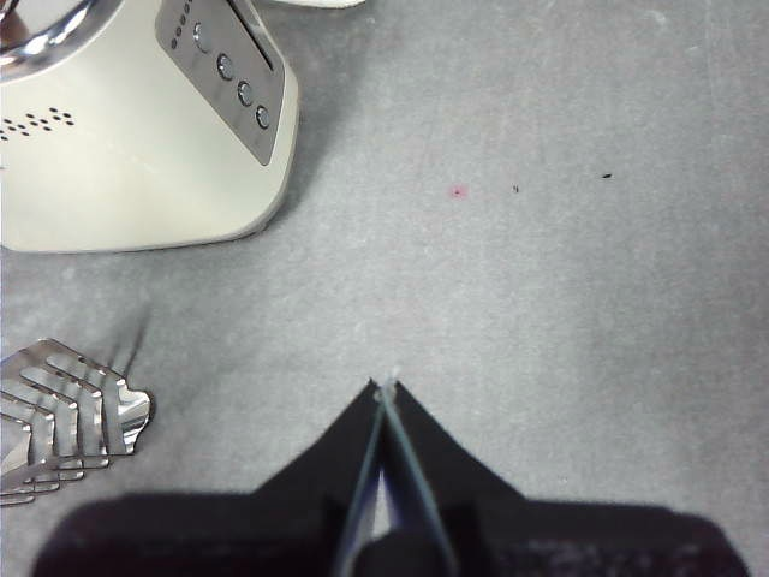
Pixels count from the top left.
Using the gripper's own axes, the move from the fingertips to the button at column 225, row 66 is nine centimetres left, eight centimetres up and twenty centimetres forward.
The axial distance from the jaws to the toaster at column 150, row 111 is sixteen centimetres.
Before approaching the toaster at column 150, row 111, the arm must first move twelve centimetres left and six centimetres up.
